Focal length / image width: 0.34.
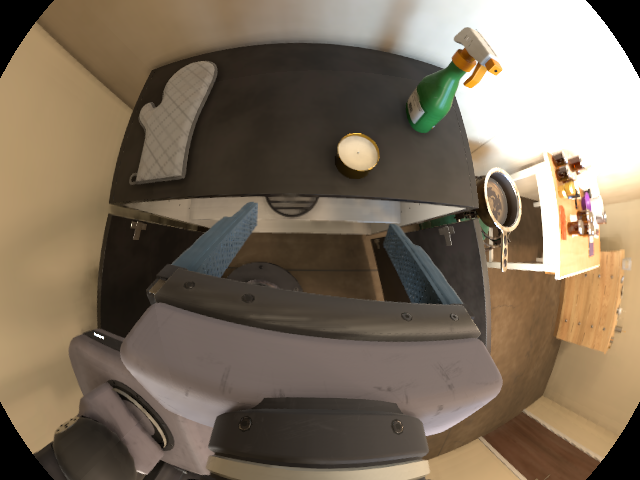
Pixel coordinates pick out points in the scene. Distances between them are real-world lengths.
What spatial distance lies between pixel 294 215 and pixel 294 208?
0.02 m

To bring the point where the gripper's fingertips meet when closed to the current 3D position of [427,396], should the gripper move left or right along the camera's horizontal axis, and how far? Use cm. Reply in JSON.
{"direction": "right", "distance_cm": 2.7}

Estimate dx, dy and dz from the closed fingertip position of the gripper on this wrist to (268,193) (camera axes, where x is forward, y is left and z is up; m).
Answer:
(0.118, 0.083, 0.057)

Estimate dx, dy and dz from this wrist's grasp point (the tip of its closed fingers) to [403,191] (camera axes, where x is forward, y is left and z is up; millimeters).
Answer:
(131, -138, 66)

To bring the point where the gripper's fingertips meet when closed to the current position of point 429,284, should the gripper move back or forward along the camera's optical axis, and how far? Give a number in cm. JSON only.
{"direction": "back", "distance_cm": 9.0}

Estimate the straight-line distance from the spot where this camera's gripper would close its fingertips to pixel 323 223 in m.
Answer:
0.85

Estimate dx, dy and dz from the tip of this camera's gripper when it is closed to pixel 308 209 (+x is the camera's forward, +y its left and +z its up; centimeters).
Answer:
(46.6, 3.9, 8.0)

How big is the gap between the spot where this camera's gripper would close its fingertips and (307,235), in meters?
0.94

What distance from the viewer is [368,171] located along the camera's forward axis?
1.006ft

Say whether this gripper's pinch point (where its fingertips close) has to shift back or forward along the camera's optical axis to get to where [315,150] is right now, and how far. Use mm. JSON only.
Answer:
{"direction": "forward", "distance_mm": 126}

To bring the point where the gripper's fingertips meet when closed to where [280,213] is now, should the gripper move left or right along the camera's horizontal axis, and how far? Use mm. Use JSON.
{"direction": "left", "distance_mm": 127}

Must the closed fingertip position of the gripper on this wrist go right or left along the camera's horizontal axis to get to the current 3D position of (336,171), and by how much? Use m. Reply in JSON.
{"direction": "right", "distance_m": 0.024}

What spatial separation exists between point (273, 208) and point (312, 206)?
12.4 centimetres

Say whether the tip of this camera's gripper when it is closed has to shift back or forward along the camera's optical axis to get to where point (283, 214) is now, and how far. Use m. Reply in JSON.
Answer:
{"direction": "forward", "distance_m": 0.460}

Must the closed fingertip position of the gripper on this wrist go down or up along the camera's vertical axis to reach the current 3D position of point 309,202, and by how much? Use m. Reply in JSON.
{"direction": "up", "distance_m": 0.103}

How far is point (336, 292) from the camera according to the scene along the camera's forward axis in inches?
44.90

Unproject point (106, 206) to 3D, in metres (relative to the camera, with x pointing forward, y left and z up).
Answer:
(0.433, 0.667, 0.105)

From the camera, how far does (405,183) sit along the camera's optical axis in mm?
340

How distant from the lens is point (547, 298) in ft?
4.13
